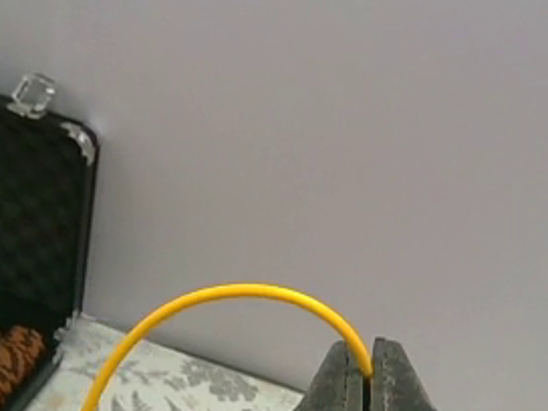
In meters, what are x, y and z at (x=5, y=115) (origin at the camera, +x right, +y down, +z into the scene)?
(-0.219, -0.073, 0.688)

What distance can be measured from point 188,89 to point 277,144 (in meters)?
0.083

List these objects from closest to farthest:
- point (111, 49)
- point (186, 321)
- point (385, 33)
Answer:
point (385, 33)
point (111, 49)
point (186, 321)

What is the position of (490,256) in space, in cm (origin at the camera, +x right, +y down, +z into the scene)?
(18.4, 4.3, 65.6)

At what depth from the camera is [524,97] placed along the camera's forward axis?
575 millimetres

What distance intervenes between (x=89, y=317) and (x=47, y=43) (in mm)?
294

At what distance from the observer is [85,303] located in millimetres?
829

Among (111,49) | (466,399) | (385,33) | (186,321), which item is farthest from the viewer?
(186,321)

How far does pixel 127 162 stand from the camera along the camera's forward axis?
0.715 meters

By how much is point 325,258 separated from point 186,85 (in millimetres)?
190

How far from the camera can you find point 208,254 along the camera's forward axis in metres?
0.745

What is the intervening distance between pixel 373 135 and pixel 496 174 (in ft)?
0.335

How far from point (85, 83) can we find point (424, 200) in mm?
296

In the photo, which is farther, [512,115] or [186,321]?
[186,321]

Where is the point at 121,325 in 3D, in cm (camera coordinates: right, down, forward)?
(-15.4, 12.4, 83.1)

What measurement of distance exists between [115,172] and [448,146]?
0.296 meters

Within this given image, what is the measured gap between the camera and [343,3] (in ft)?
1.909

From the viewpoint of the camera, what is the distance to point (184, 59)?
2.119 ft

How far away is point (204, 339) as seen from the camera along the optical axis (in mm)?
807

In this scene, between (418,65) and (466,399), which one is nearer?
(418,65)

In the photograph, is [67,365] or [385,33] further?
[67,365]

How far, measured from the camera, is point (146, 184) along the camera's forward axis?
72.2cm

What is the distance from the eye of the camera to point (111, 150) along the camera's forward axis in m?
0.714
